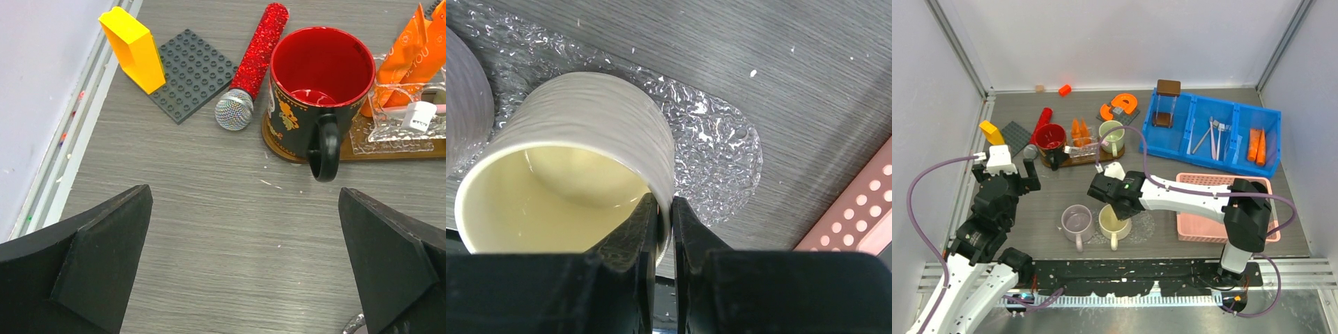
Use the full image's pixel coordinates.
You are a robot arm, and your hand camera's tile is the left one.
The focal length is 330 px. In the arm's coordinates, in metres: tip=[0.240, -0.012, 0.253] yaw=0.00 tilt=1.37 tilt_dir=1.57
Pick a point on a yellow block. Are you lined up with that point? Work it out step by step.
Yellow block: at (132, 48)
Going straight down, the gripper lands at: (247, 274)
Gap right in the picture ≈ -0.136 m
Gap up in the picture ≈ 0.243 m
Picture right, in the arm's axes = (cos(yaw), sin(yaw)) = (cos(0.00), sin(0.00)) = (1.000, 0.000)
Picture up, in the arm's axes = (-sin(yaw), cos(yaw)) = (0.000, 1.000)
Move = gap right × picture right + gap up × picture up = -0.136 × (1.000, 0.000) + 0.243 × (0.000, 1.000) = (-0.136, 0.243) m
New position = tip + move = (0.240, -0.012) + (-0.136, 0.243) = (0.104, 0.231) m
Length of the move = √((-0.136)² + 0.243²) = 0.278 m
Lined up (within 0.02 m)? 0.278 ≥ 0.02, so no
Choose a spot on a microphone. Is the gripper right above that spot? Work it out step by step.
Microphone: at (254, 55)
Going straight down, the gripper lands at: (247, 274)
Gap right in the picture ≈ 0.011 m
Gap up in the picture ≈ 0.288 m
Picture right, in the arm's axes = (cos(yaw), sin(yaw)) = (cos(0.00), sin(0.00)) = (1.000, 0.000)
Picture up, in the arm's axes = (-sin(yaw), cos(yaw)) = (0.000, 1.000)
Move = gap right × picture right + gap up × picture up = 0.011 × (1.000, 0.000) + 0.288 × (0.000, 1.000) = (0.011, 0.288) m
New position = tip + move = (0.240, -0.012) + (0.011, 0.288) = (0.251, 0.276) m
Length of the move = √(0.011² + 0.288²) = 0.288 m
Lined up (within 0.02 m)? 0.288 ≥ 0.02, so no
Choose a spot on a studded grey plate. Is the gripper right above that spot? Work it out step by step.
Studded grey plate: at (192, 73)
Going straight down, the gripper lands at: (247, 274)
Gap right in the picture ≈ -0.080 m
Gap up in the picture ≈ 0.282 m
Picture right, in the arm's axes = (cos(yaw), sin(yaw)) = (cos(0.00), sin(0.00)) = (1.000, 0.000)
Picture up, in the arm's axes = (-sin(yaw), cos(yaw)) = (0.000, 1.000)
Move = gap right × picture right + gap up × picture up = -0.080 × (1.000, 0.000) + 0.282 × (0.000, 1.000) = (-0.080, 0.282) m
New position = tip + move = (0.240, -0.012) + (-0.080, 0.282) = (0.160, 0.270) m
Length of the move = √((-0.080)² + 0.282²) = 0.293 m
Lined up (within 0.02 m)? 0.293 ≥ 0.02, so no
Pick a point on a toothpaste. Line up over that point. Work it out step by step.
Toothpaste: at (412, 48)
Going straight down, the gripper lands at: (247, 274)
Gap right in the picture ≈ 0.158 m
Gap up in the picture ≈ 0.178 m
Picture right, in the arm's axes = (cos(yaw), sin(yaw)) = (cos(0.00), sin(0.00)) = (1.000, 0.000)
Picture up, in the arm's axes = (-sin(yaw), cos(yaw)) = (0.000, 1.000)
Move = gap right × picture right + gap up × picture up = 0.158 × (1.000, 0.000) + 0.178 × (0.000, 1.000) = (0.158, 0.178) m
New position = tip + move = (0.240, -0.012) + (0.158, 0.178) = (0.398, 0.166) m
Length of the move = √(0.158² + 0.178²) = 0.238 m
Lined up before the move (within 0.02 m)? 0.238 ≥ 0.02, so no
